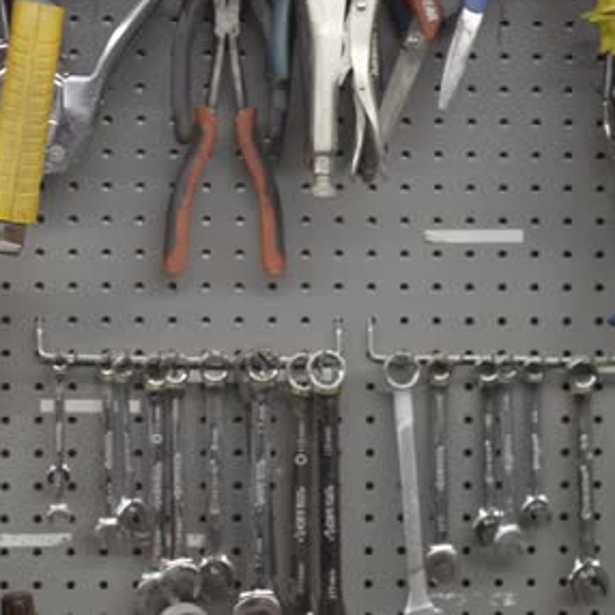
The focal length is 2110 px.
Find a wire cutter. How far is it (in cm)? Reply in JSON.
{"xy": [209, 140], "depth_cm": 143.5}
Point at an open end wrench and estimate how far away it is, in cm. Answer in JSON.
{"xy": [216, 508], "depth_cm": 147.0}
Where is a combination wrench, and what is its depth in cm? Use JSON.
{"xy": [585, 450], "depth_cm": 148.6}
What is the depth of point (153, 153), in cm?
147.0
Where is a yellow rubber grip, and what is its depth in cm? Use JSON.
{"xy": [24, 115], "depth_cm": 134.0}
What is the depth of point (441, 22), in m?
1.429
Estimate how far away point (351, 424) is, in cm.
148.6
